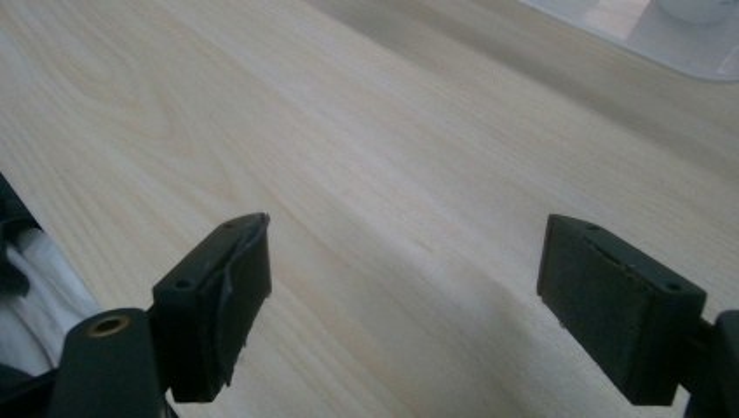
Camera distance of the box located at 689,33? Report lengths in inches. Tell me briefly. Roughly 6 in.
Camera distance of the spot at pixel 60,251? Report lengths in inches. Tell me briefly. Roughly 6 in.
Camera distance of the spot at pixel 328,296? Report lengths in inches. Tell me briefly. Roughly 5 in.
Camera distance of the spot at pixel 121,204? Report lengths in inches. Tell me briefly. Roughly 6 in.
Camera distance of the spot at pixel 485,283? Report lengths in inches. Tell me briefly. Roughly 5 in.
Camera distance of the spot at pixel 332,80? Report lengths in inches. Tell me briefly. Roughly 7 in.
Checking: how far is the box located at 689,33 from the spot at pixel 485,283? Report lengths in inches. Answer in a sentence. It comes to 5 in.
